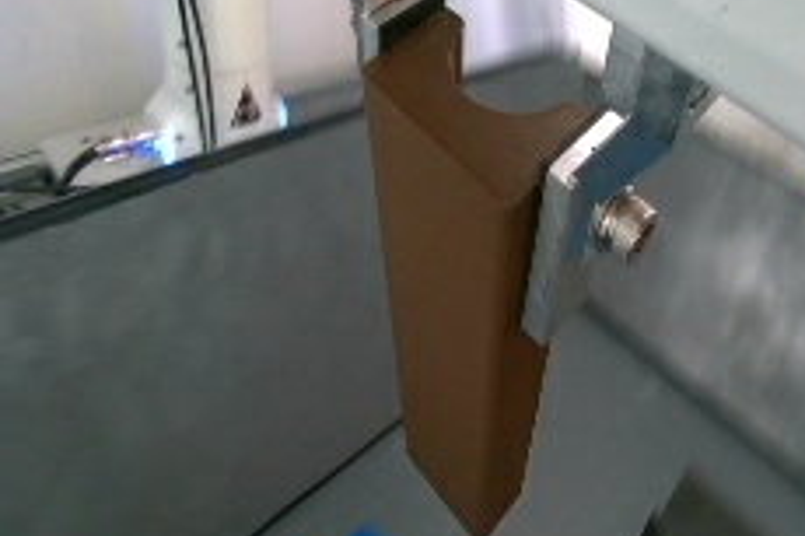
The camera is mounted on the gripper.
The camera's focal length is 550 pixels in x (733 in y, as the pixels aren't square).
Before I pick it up, is the screw at column 624, row 225 wider than 30 mm? -> No.
Could you estimate how far the screw at column 624, row 225 is from the camera? -> About 108 mm.
